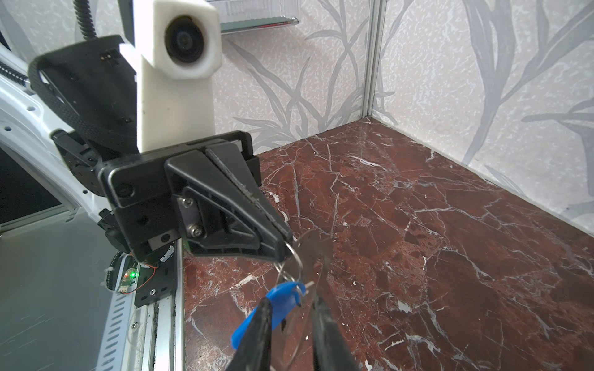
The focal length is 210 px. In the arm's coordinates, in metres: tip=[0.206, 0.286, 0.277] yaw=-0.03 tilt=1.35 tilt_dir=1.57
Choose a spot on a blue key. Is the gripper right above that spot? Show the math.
Blue key: at (282, 297)
Going straight down, the gripper lands at: (288, 312)
Gap right in the picture: about -0.002 m
Gap up in the picture: about 0.005 m
Picture right, in the arm's axes = (cos(yaw), sin(yaw)) = (cos(-0.03), sin(-0.03)) = (1.000, -0.030)
Picture up, in the arm's axes = (-sin(yaw), cos(yaw)) = (0.030, 1.000)
Move = gap right * picture right + gap up * picture up = -0.002 * (1.000, -0.030) + 0.005 * (0.030, 1.000) = (-0.002, 0.005) m
Goal = tip + move = (0.206, 0.286) + (-0.002, 0.005) = (0.204, 0.291) m
Distance to move = sqrt((-0.002)^2 + 0.005^2) = 0.005 m
Lined up (within 0.02 m)? 0.005 < 0.02, so yes
